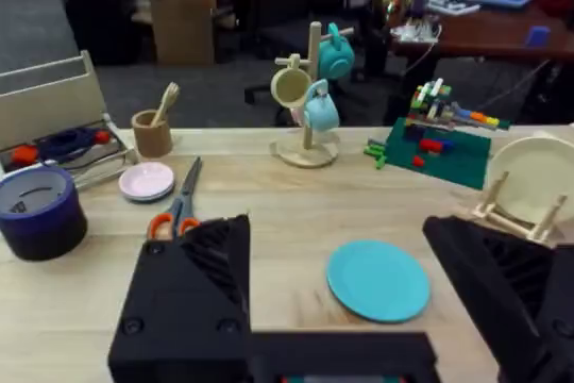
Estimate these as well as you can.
> Width of the pink round dish please. Reply in plain English.
Side to side, the width of the pink round dish is about 8.0cm.
> Is it the pale blue plate at (378, 283) or the pink round dish that's closer to the camera? Reply in plain English.
Of the pale blue plate at (378, 283) and the pink round dish, the camera is closer to the pale blue plate.
